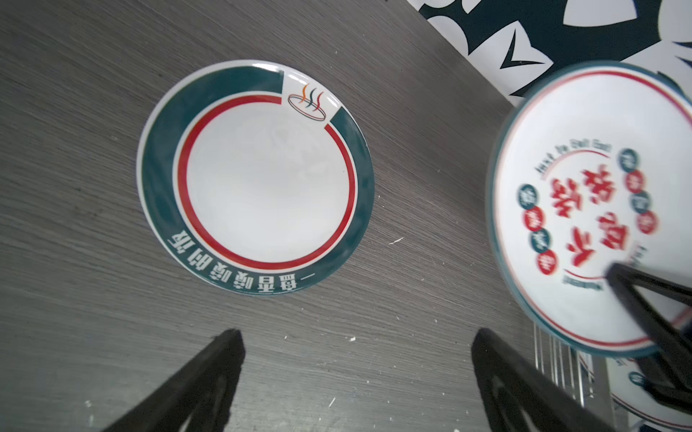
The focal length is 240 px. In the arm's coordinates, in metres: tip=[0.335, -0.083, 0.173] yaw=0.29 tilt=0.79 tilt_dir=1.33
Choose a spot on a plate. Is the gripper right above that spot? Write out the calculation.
Plate: at (256, 177)
Going straight down, the gripper lands at: (277, 294)
Gap right in the picture ≈ -0.028 m
Gap up in the picture ≈ 0.100 m
Picture right, in the arm's axes = (cos(yaw), sin(yaw)) = (cos(0.29), sin(0.29)) = (0.958, 0.286)
Picture up, in the arm's axes = (-sin(yaw), cos(yaw)) = (-0.286, 0.958)
Move = gap right × picture right + gap up × picture up = -0.028 × (0.958, 0.286) + 0.100 × (-0.286, 0.958) = (-0.055, 0.088) m
Goal = tip + move = (0.335, -0.083) + (-0.055, 0.088) = (0.280, 0.005) m
Distance to move = √((-0.055)² + 0.088²) = 0.104 m
Lined up (within 0.02 m)? 0.104 ≥ 0.02, so no
